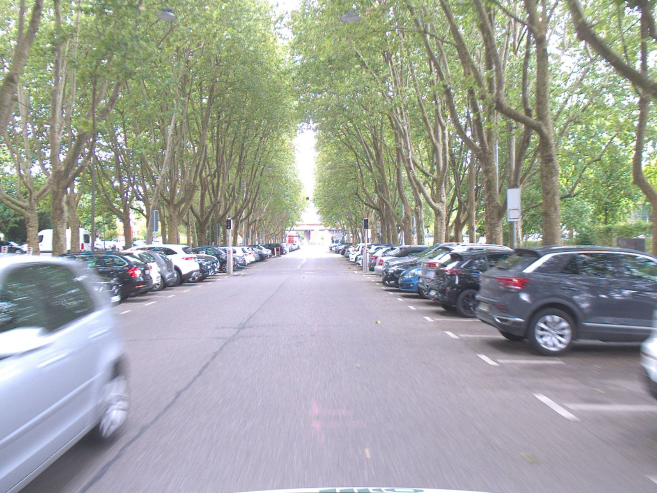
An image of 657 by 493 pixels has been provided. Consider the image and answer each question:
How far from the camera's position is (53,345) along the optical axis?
13.0ft

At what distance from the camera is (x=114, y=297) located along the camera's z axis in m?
5.60

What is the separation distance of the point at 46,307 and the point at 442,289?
35.7 ft

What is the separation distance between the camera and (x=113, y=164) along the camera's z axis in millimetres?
67686

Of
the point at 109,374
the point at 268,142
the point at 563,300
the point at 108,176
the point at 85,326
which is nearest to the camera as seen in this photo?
the point at 85,326

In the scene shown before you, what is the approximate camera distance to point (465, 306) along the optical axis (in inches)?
570

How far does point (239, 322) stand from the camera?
13124mm

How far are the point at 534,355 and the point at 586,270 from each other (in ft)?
4.86

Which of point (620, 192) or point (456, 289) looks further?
point (620, 192)

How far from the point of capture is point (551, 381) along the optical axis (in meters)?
7.50

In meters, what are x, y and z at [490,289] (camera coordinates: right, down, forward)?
(2.51, 0.63, 10.28)

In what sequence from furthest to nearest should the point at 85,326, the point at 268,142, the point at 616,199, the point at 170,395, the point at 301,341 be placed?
the point at 268,142 > the point at 616,199 > the point at 301,341 > the point at 170,395 > the point at 85,326

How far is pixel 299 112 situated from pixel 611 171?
106 ft

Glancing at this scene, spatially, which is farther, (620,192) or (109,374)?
(620,192)

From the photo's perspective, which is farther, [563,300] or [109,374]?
[563,300]

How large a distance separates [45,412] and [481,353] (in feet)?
22.0

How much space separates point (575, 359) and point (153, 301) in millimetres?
13204

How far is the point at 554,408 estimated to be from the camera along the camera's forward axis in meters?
6.23

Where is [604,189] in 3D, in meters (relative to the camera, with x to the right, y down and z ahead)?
(19.43, -3.82, 46.46)

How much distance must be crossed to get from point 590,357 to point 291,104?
70.0 meters

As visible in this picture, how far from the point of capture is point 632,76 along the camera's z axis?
1452 cm

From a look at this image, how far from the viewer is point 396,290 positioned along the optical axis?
22243 millimetres

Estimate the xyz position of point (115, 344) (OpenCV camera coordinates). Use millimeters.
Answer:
(-1623, 707, 5082)
